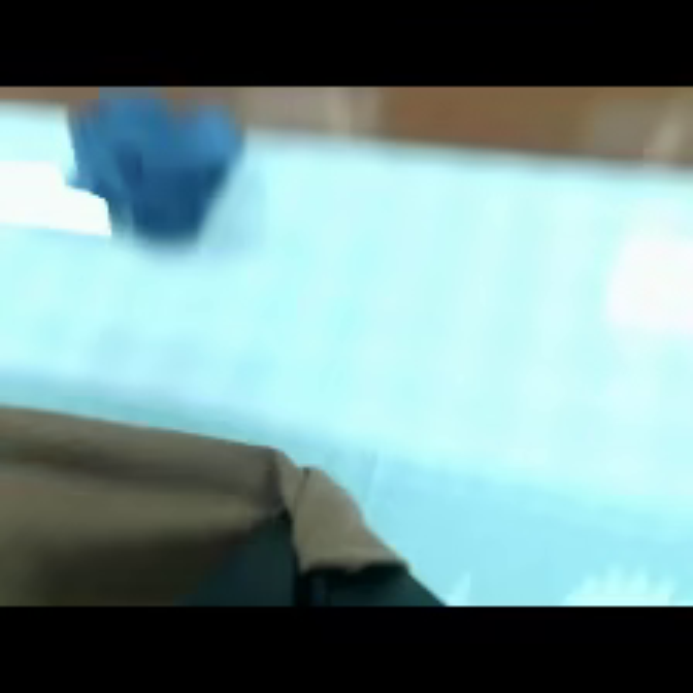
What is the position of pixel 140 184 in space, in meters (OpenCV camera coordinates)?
(-0.179, -0.224, 0.791)

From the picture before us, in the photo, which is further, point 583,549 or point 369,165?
point 369,165

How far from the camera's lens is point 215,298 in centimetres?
77.1

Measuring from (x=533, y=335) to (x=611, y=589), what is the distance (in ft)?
0.81

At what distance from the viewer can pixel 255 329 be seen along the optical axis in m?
0.74

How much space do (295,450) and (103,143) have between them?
40.8 centimetres

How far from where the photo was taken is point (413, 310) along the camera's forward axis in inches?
28.67

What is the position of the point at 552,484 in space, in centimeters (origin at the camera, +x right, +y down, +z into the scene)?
(22.1, 8.7, 62.5)

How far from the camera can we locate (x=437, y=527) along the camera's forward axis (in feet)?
2.04

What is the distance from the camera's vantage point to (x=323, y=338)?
2.390ft

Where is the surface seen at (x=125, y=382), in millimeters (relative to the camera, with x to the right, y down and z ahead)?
(-183, -3, 740)

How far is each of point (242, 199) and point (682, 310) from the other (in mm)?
480

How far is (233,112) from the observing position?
88.1cm

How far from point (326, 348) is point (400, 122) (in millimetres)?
310

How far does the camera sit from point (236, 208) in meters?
0.82

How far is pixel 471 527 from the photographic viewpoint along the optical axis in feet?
2.03

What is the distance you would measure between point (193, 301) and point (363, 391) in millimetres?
218

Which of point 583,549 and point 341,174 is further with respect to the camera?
point 341,174

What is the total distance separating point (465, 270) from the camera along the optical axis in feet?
2.43

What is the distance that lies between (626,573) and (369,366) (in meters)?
0.29
